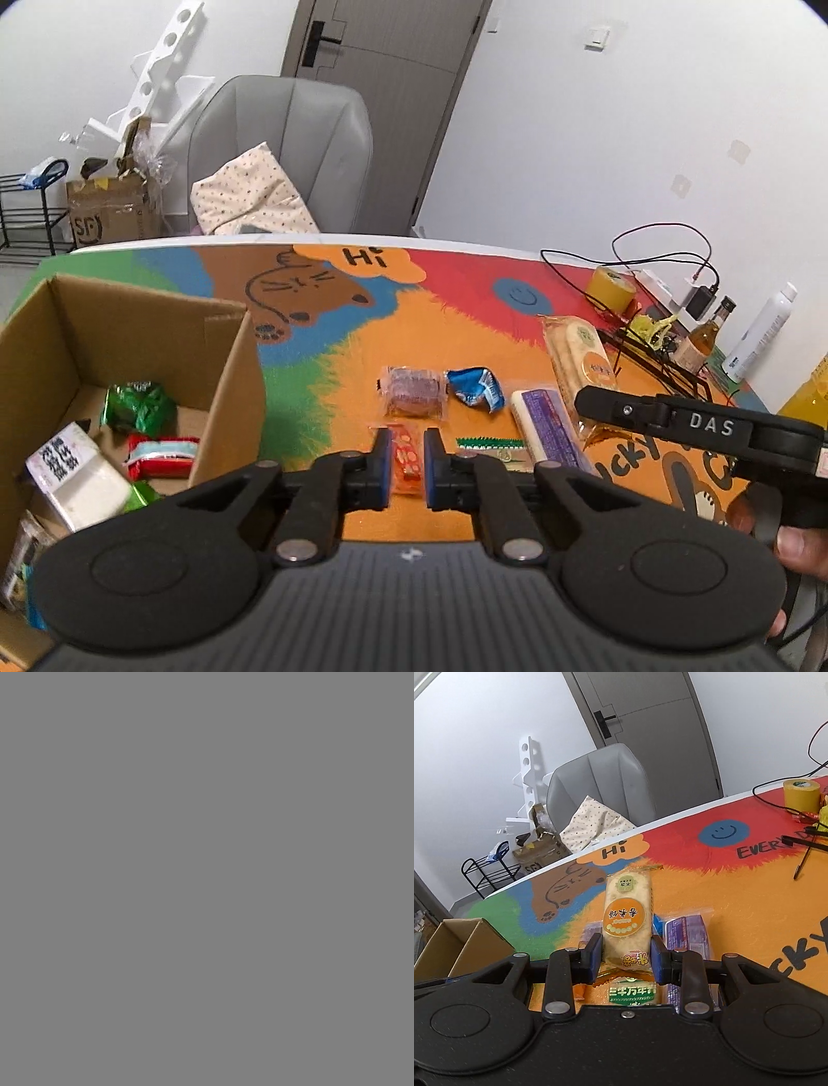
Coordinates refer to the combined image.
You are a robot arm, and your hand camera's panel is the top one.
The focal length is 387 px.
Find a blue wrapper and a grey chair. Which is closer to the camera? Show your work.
Blue wrapper: pixel (476, 387), depth: about 32.4 cm
Grey chair: pixel (295, 150), depth: about 88.7 cm
Comparison: 32.4 < 88.7
Answer: blue wrapper
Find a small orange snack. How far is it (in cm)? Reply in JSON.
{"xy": [406, 460], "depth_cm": 25.1}
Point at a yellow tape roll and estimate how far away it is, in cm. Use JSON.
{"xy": [613, 289], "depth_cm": 55.1}
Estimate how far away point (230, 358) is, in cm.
16.7
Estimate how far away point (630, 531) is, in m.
0.058
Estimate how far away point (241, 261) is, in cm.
40.6
